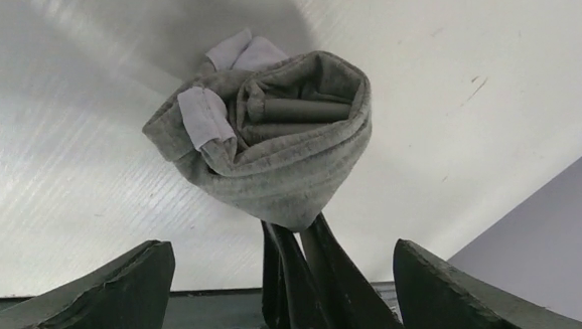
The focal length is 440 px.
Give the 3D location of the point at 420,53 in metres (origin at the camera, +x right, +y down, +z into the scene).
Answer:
(0.076, -0.064, 0.253)

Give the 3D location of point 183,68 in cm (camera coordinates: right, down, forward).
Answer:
(-4.2, -3.8, 17.3)

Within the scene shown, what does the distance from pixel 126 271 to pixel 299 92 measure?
87 millimetres

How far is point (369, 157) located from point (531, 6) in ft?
0.464

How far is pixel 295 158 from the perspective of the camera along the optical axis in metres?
0.140

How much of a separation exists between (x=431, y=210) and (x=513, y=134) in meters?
0.124

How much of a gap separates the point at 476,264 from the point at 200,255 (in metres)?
0.633

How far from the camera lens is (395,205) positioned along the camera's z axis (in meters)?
0.426

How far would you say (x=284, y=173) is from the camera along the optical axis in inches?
5.69

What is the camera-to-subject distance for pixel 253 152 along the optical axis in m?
0.142

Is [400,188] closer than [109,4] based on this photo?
No

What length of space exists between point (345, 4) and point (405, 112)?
0.119 meters

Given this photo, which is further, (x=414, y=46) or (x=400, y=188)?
(x=400, y=188)

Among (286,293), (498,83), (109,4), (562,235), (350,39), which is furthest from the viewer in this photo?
(562,235)

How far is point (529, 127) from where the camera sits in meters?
0.465

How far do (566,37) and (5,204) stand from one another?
392 mm

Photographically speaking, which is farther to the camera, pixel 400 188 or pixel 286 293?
pixel 400 188

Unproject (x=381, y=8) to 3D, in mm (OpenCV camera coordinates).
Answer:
(43, -74, 208)

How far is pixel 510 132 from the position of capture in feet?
1.449

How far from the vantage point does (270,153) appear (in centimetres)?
14.1

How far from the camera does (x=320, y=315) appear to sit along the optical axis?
0.168 meters

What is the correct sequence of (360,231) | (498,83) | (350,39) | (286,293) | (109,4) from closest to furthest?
(109,4) → (286,293) → (350,39) → (498,83) → (360,231)

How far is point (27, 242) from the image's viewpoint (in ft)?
0.642
